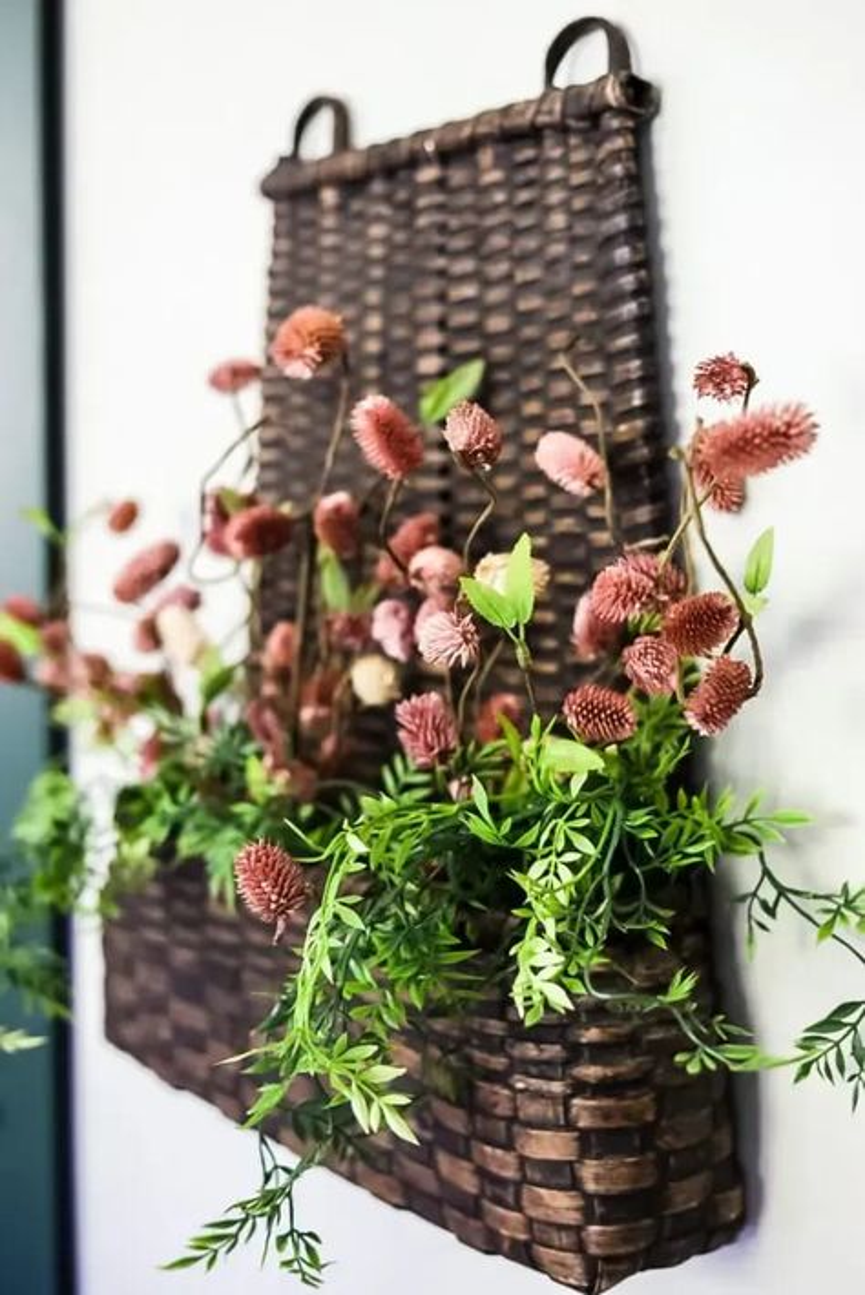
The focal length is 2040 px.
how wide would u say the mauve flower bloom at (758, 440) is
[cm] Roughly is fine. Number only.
3
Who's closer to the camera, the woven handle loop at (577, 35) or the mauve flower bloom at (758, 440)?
mauve flower bloom
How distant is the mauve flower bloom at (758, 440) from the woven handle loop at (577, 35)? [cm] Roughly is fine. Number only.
30
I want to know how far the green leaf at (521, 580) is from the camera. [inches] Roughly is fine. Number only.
36
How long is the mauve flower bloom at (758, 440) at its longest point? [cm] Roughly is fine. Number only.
5
